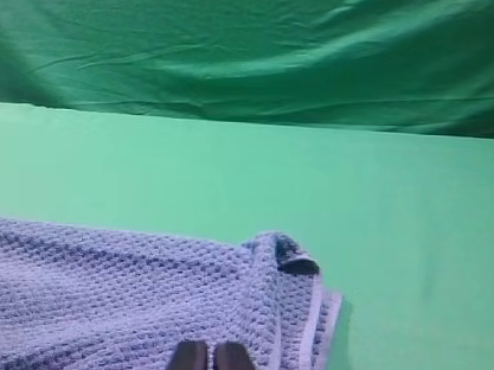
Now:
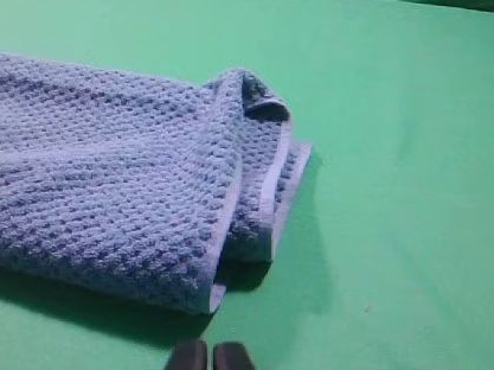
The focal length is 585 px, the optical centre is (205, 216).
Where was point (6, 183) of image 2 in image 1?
[82, 356]
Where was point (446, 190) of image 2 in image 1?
[467, 332]
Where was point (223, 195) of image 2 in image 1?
[266, 362]
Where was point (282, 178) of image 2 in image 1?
[318, 331]
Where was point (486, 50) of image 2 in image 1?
out of view
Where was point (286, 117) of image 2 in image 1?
[316, 270]
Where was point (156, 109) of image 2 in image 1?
[203, 271]
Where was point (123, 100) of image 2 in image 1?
[174, 263]
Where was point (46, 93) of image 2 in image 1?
[109, 260]
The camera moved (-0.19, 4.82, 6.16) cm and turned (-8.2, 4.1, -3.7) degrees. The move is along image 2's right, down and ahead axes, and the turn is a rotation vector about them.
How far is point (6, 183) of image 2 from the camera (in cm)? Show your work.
Match in image 1: (82, 356)
Lens distortion: small
With the camera's turn undone = (82, 356) rotated by (8.2, -4.1, 3.7) degrees = (35, 262)
Parallax in y = 262 − 183 = 79 px
Pixels from centre = 262 − 216 = 46 px
Depth = (focal length × move down − pixels from centre × move ahead) ÷ parallax = (585 × 4.82 − 46 × 6.16) ÷ 79 = (2819.7 − 283.36) ÷ 79 = 2536.34 ÷ 79 = 32.1 cm
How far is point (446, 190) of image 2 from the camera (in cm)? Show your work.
Match in image 1: (467, 332)
Lens distortion: small
With the camera's turn undone = (467, 332) rotated by (8.2, -4.1, 3.7) degrees = (409, 259)
Parallax in y = 259 − 190 = 69 px
Pixels from centre = 259 − 216 = 43 px
Depth = (focal length × move down − pixels from centre × move ahead) ÷ parallax = (585 × 4.82 − 43 × 6.16) ÷ 69 = (2819.7 − 264.88) ÷ 69 = 2554.82 ÷ 69 = 37.0 cm
